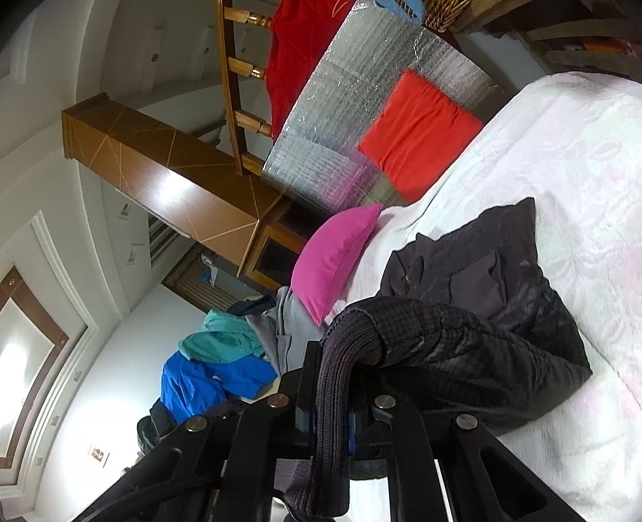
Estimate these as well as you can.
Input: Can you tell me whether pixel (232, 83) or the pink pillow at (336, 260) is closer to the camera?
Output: the pink pillow at (336, 260)
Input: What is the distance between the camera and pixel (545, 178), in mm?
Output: 276 millimetres
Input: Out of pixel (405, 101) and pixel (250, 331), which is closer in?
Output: pixel (405, 101)
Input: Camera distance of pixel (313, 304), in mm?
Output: 766 millimetres
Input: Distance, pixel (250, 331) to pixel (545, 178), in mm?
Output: 1066 millimetres
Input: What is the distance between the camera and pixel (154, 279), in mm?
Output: 3872 millimetres
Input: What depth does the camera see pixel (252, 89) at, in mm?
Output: 2678 millimetres
